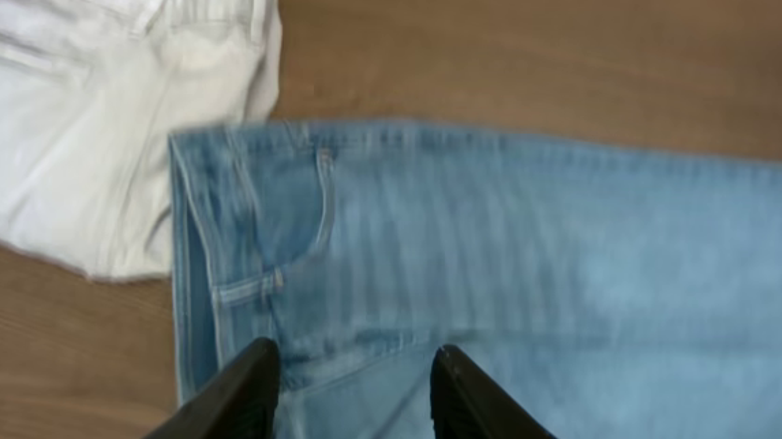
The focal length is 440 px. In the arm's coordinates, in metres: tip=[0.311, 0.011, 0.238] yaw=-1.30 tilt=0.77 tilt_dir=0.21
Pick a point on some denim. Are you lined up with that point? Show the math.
Denim: pixel (389, 237)
Spot straight below the gripper: (337, 351)
Error right in the image ≈ 0.040 m
Error up in the image ≈ 0.088 m
Image right, in the arm's axes = (cos(yaw), sin(yaw)) = (cos(-1.30), sin(-1.30)) = (0.267, -0.964)
Image up, in the arm's axes = (-sin(yaw), cos(yaw)) = (0.964, 0.267)
Move = error right * image right + error up * image up = 0.040 * (0.267, -0.964) + 0.088 * (0.964, 0.267) = (0.096, -0.015) m
Goal = tip + move = (0.311, 0.011) + (0.096, -0.015) = (0.407, -0.004) m
Distance to move = sqrt(0.096^2 + (-0.015)^2) = 0.097 m
Lined up (within 0.02 m)? 0.097 >= 0.02, so no
